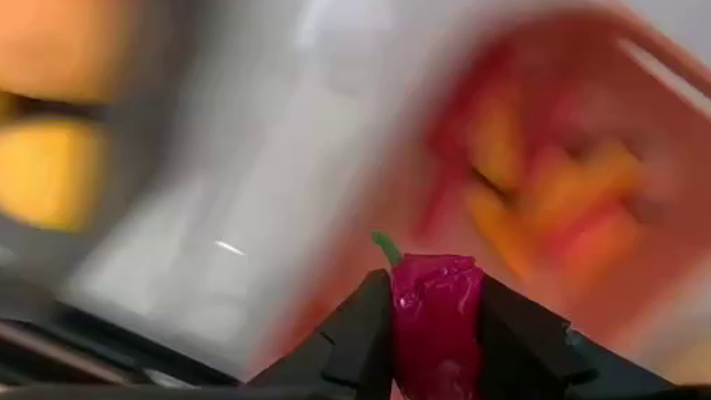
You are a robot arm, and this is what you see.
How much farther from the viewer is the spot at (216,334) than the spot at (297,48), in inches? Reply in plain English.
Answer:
The difference in camera distance, the spot at (216,334) minus the spot at (297,48), is 2.9 inches.
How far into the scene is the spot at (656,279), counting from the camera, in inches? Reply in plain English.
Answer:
Measured from the camera, the spot at (656,279) is 9.2 inches away.
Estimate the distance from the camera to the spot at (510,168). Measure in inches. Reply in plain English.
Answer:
The spot at (510,168) is at a depth of 8.4 inches.
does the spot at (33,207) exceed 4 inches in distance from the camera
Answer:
yes
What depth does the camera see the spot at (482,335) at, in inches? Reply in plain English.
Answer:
The spot at (482,335) lies at roughly 3.4 inches from the camera.
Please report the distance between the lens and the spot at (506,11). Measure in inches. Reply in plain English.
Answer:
Relative to the camera, the spot at (506,11) sits at a depth of 7.7 inches.
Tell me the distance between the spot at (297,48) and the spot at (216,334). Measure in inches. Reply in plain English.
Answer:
The distance separating the spot at (297,48) and the spot at (216,334) is roughly 7.1 inches.
